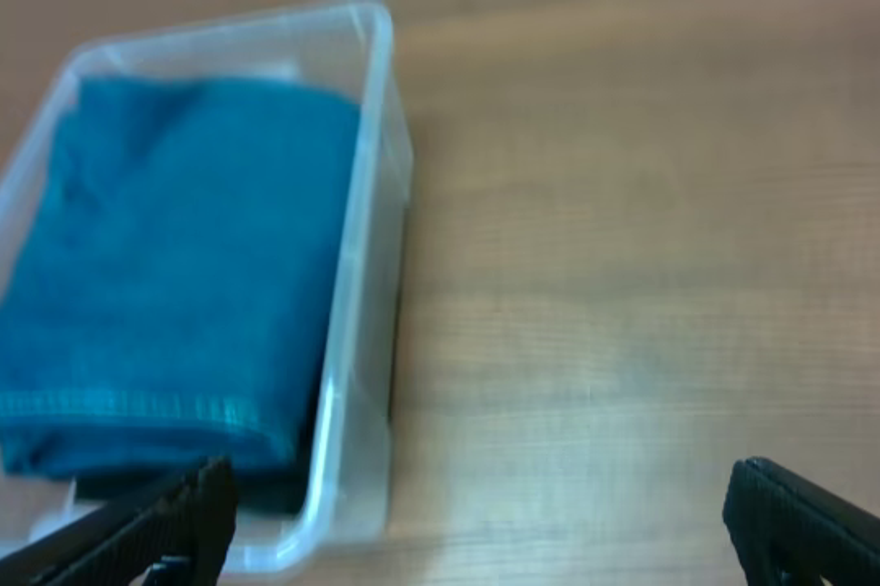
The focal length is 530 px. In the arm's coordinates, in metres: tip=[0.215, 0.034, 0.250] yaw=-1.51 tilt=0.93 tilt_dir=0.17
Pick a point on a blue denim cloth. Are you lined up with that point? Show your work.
Blue denim cloth: pixel (144, 365)
Where the gripper would land, going straight down: (544, 546)
Error right in the image ≈ -0.194 m
Error up in the image ≈ 0.078 m
Image right, in the arm's axes = (cos(yaw), sin(yaw)) = (cos(-1.51), sin(-1.51)) = (0.061, -0.998)
Image up, in the arm's axes = (-sin(yaw), cos(yaw)) = (0.998, 0.061)
Move = error right × image right + error up × image up = -0.194 × (0.061, -0.998) + 0.078 × (0.998, 0.061) = (0.066, 0.198) m
Target = tip + move = (0.215, 0.034) + (0.066, 0.198) = (0.281, 0.232) m
Length of the move = √(0.066² + 0.198²) = 0.209 m
Lined up (within 0.02 m)? 0.209 ≥ 0.02, so no
